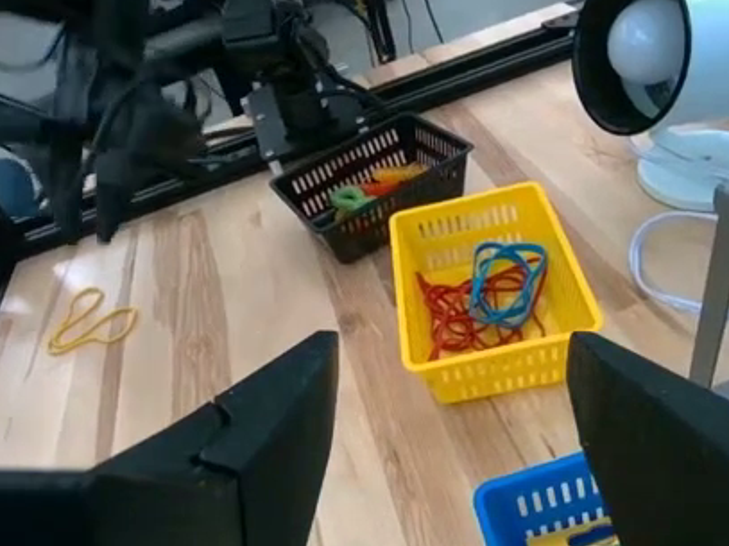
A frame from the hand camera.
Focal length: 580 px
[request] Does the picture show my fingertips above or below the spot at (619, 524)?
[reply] Above.
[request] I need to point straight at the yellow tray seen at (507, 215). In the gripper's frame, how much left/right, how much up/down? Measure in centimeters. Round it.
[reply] Right by 7 cm / down by 7 cm.
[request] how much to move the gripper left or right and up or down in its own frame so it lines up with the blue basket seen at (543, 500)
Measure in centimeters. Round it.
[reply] Right by 6 cm / down by 15 cm.
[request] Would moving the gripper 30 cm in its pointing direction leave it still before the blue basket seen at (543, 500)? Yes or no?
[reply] No.
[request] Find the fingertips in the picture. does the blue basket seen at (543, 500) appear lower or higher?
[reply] Lower.
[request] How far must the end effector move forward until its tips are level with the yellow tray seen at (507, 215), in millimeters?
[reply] Roughly 328 mm.
